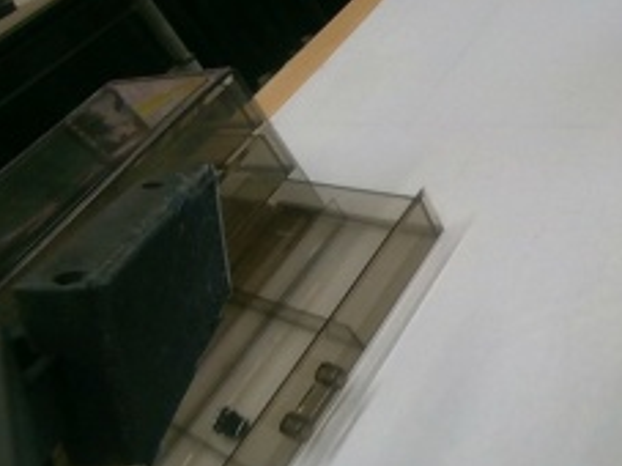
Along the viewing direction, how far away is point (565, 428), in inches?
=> 7.9 inches
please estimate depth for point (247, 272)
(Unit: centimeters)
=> 36.4 centimeters
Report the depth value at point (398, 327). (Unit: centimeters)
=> 27.7 centimeters
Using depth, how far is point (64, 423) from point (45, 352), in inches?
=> 0.4 inches
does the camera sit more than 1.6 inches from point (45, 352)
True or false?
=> true
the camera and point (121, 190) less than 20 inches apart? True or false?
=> true
